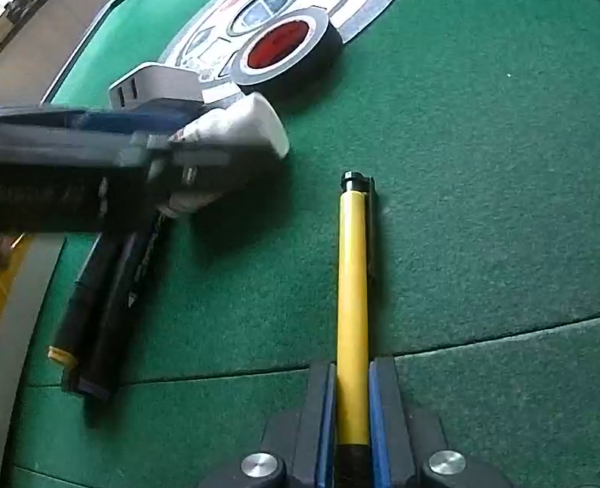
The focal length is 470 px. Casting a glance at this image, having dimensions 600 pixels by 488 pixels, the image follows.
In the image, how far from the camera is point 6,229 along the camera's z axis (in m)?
0.097

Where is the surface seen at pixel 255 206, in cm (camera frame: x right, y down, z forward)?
(-1.9, -1.6, 19.7)

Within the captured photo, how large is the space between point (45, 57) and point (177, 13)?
139.1cm

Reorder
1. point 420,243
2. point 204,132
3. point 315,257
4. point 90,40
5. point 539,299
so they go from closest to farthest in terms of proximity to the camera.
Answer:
point 539,299 → point 420,243 → point 315,257 → point 204,132 → point 90,40

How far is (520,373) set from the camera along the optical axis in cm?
10.8

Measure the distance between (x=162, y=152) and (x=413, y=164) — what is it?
87mm

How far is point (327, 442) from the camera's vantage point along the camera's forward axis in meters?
0.086

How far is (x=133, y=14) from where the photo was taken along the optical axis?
563mm

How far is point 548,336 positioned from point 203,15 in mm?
389

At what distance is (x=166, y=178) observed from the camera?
13.2 centimetres

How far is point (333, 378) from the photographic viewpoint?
0.116 metres

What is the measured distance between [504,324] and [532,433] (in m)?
0.032

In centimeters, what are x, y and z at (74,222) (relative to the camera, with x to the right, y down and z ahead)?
(-5.7, -0.5, 10.6)

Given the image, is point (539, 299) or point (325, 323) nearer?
point (539, 299)

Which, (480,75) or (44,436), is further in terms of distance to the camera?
(44,436)

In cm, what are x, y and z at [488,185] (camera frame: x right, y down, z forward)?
(6.1, -1.9, 14.1)

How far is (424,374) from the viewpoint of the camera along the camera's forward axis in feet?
0.402

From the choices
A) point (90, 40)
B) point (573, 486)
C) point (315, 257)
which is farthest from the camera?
point (90, 40)

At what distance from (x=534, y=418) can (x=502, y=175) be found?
0.257 ft

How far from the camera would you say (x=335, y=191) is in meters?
0.176

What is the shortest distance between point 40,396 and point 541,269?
0.824 ft

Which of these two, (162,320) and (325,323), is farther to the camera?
(162,320)

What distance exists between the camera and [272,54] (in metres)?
0.234
